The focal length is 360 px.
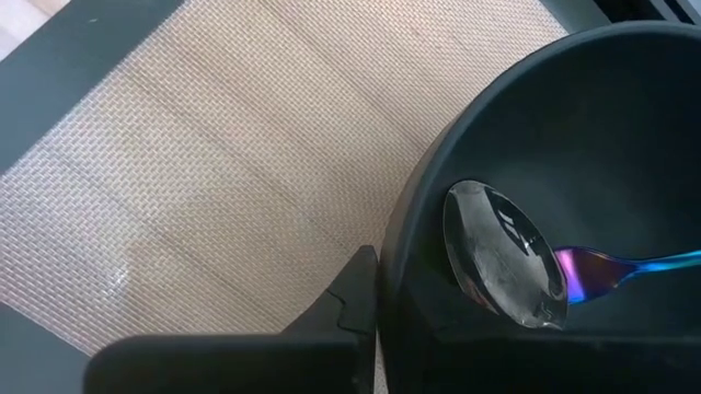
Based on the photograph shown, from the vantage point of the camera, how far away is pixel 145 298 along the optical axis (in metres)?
0.128

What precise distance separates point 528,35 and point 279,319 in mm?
178

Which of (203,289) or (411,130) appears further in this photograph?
(411,130)

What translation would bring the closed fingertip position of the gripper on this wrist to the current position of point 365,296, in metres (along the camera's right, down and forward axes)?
(-0.007, 0.001, -0.038)

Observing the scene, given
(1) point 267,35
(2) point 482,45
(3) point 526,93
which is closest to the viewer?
(3) point 526,93

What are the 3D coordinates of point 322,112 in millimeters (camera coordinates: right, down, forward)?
(-10, -36, 148)

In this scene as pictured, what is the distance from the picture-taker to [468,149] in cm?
13.2

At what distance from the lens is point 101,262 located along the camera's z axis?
0.125 m

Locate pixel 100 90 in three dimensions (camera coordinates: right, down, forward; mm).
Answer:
(-89, -39, 127)

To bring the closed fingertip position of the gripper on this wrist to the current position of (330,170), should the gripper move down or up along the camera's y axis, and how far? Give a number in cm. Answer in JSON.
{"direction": "up", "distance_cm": 3.1}

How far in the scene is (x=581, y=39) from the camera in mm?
98

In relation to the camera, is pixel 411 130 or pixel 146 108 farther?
pixel 411 130

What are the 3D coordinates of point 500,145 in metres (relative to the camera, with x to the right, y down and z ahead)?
(0.059, -0.021, 0.137)

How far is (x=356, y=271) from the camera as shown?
8.3 cm

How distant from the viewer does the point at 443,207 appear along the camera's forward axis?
132 mm

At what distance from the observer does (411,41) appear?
6.29 inches

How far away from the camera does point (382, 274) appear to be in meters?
0.092

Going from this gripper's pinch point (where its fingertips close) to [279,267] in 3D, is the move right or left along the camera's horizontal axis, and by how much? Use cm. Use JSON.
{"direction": "left", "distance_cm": 3.7}

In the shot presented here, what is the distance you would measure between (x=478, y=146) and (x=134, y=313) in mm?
140

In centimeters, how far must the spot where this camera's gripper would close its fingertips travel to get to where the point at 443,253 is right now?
3.3

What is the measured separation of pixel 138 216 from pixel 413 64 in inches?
5.07

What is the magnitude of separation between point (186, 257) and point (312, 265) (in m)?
0.048

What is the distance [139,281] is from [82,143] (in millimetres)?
53

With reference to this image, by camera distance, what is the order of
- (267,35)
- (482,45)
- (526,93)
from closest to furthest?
(526,93) < (267,35) < (482,45)

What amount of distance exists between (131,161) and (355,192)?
3.35 inches

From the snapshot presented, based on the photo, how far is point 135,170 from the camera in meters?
0.129
